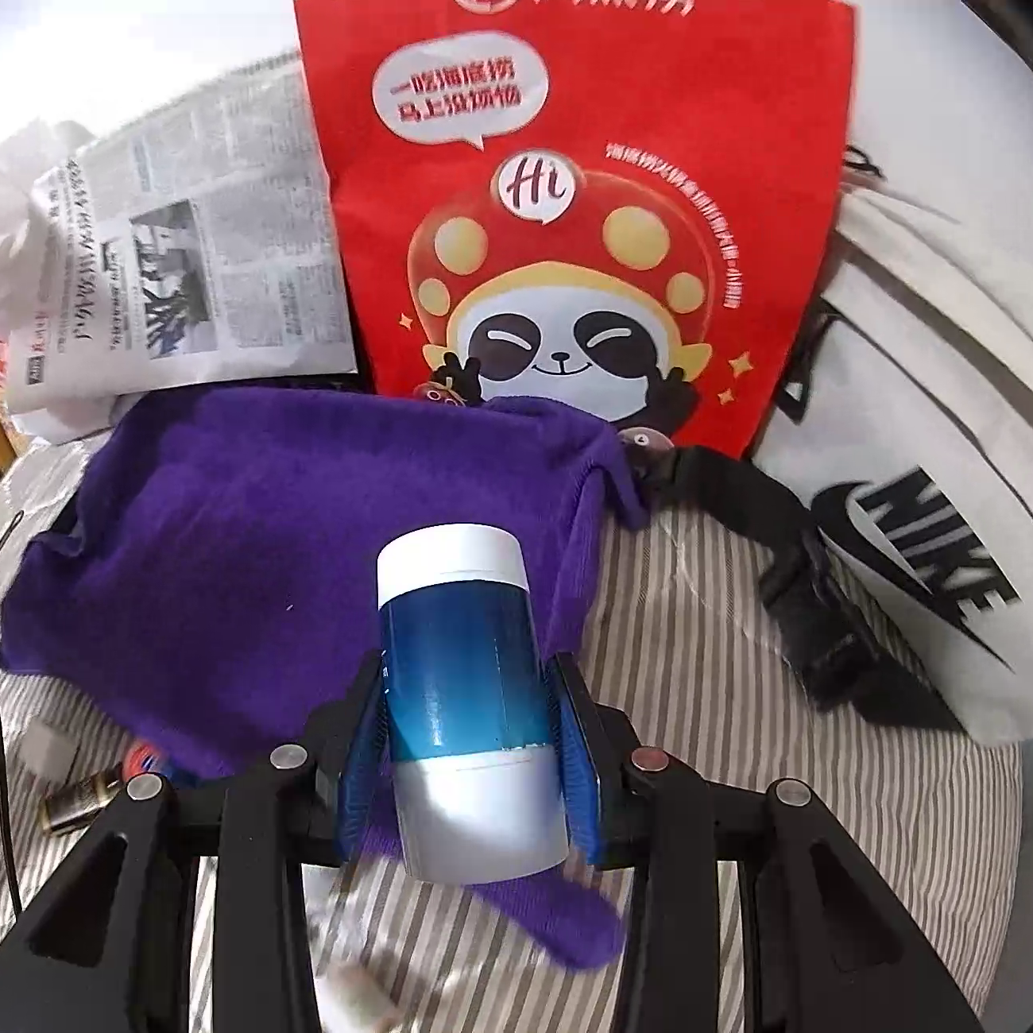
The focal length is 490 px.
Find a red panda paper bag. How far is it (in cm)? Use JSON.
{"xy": [562, 222], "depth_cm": 17.4}
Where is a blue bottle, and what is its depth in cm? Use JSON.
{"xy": [467, 676], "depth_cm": 9.3}
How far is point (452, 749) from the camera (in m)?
0.087
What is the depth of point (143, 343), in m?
0.258
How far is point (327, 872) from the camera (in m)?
0.161
